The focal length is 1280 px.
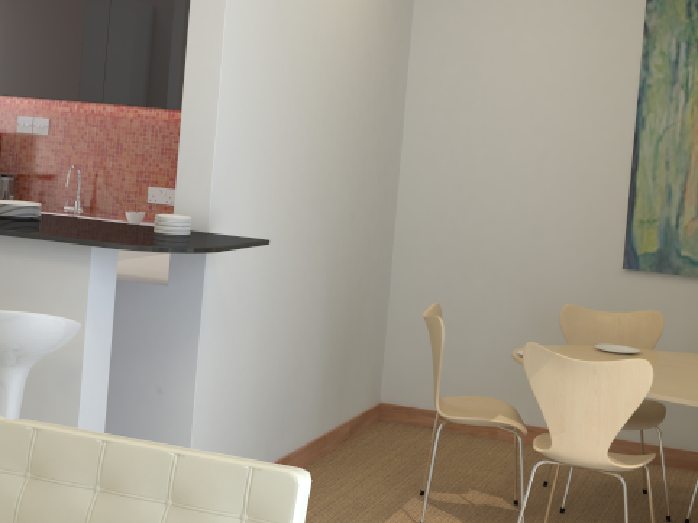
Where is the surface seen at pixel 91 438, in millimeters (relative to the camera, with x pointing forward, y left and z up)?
(2954, 584, -399)

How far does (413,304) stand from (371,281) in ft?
1.36

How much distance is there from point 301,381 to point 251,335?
731mm

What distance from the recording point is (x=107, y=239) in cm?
449

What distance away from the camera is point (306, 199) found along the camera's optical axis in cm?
603

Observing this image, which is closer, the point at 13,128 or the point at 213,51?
the point at 213,51

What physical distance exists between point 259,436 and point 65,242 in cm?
173

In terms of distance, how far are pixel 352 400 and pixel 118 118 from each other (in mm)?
2392

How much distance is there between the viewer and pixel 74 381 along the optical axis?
15.1 ft

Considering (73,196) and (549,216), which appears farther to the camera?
(73,196)

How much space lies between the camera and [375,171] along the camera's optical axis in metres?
6.97

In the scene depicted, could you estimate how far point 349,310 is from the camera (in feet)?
22.4

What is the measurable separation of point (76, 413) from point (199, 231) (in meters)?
0.90

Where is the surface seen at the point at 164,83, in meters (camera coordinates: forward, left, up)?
(7.46, 1.08, 1.04)

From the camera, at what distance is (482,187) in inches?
284

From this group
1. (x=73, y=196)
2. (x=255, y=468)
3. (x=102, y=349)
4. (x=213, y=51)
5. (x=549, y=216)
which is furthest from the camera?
(x=73, y=196)

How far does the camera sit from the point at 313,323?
632 centimetres

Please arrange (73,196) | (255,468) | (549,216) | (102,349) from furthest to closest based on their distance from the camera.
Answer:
(73,196)
(549,216)
(102,349)
(255,468)

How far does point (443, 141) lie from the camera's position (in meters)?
7.28

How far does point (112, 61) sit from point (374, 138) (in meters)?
1.77

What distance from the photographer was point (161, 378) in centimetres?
519

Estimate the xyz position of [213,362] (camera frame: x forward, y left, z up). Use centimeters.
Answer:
(527, 55, -41)

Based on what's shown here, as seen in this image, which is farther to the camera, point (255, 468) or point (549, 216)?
point (549, 216)
